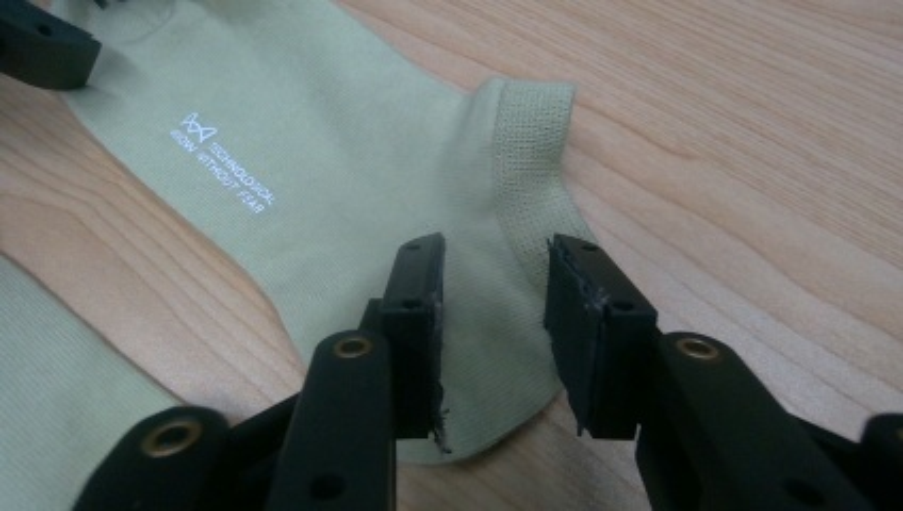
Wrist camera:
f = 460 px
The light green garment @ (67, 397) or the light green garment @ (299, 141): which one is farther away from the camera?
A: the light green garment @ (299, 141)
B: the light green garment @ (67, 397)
A
